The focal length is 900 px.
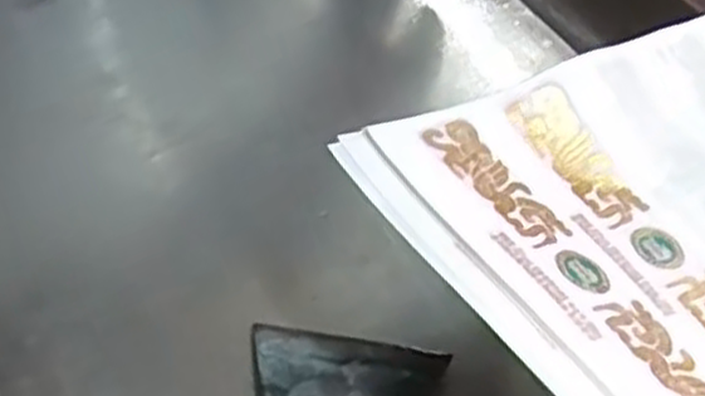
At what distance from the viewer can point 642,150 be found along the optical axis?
0.416 m

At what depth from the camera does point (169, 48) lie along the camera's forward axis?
0.535 metres

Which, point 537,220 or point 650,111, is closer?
point 537,220

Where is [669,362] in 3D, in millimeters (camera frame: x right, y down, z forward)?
(112, 58, 331)

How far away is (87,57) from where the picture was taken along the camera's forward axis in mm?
516

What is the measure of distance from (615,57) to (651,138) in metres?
0.045

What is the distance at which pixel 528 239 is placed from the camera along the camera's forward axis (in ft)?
1.167

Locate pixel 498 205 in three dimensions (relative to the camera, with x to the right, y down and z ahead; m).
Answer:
(0.058, 0.003, 0.366)

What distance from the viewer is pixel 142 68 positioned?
52.1 cm

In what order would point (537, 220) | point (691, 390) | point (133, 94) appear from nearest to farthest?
1. point (691, 390)
2. point (537, 220)
3. point (133, 94)

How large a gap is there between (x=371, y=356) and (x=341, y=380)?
1.8 centimetres

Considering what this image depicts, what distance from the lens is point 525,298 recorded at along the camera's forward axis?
331 millimetres

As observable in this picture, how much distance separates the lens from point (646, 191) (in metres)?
0.404

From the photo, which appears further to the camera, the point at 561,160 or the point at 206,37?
the point at 206,37

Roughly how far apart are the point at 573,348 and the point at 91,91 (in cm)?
30.9

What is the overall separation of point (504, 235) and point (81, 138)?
0.261m

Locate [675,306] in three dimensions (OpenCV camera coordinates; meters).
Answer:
(0.125, 0.042, 0.363)

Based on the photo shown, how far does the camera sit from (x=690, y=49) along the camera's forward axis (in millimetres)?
456

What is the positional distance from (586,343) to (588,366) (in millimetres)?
11

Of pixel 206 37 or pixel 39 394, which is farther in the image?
pixel 206 37

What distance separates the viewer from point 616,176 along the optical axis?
40.4cm

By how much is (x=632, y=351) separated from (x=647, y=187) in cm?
10.2

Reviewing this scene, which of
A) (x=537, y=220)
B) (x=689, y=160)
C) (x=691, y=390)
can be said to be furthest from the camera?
(x=689, y=160)
